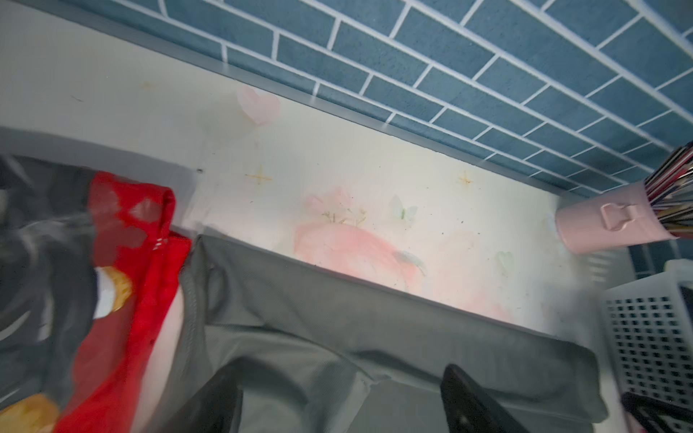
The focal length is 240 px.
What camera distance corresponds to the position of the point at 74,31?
0.847ft

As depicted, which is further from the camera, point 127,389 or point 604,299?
point 604,299

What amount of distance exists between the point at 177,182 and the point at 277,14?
0.21m

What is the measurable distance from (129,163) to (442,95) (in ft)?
1.30

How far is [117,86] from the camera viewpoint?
258mm

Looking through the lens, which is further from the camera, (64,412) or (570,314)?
(570,314)

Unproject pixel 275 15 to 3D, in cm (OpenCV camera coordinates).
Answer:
(-7.1, -23.5, 27.6)

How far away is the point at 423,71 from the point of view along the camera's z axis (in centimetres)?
32.0

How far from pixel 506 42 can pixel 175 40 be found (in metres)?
0.41

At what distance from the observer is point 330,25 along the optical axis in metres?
0.28

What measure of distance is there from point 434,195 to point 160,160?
0.36m

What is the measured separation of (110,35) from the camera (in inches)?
10.70

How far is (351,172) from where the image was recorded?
1.093 ft

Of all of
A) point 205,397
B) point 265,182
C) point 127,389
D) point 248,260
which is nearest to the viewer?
point 205,397

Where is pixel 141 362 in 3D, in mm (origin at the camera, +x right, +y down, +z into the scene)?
(-154, 93, 189)

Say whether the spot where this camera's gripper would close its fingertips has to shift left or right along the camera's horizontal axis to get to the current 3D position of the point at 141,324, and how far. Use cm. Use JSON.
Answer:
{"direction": "left", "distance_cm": 15.2}

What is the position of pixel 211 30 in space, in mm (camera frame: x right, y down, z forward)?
(-156, -236, 298)

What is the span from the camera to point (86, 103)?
0.24 meters

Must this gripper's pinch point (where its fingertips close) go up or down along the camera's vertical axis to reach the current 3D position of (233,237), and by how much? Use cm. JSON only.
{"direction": "up", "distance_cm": 4.9}

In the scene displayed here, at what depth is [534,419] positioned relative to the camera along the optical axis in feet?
1.10

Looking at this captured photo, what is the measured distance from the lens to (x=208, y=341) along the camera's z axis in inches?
8.81

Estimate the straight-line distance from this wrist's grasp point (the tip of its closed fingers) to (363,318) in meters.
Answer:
0.20

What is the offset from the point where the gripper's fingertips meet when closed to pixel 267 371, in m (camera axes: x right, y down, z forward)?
(-0.067, 0.072, 0.141)

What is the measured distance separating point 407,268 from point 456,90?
24.5cm

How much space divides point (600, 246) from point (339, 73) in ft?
1.71

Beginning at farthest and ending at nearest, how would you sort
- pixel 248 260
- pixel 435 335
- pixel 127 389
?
pixel 435 335 → pixel 248 260 → pixel 127 389

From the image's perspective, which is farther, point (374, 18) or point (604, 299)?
point (604, 299)
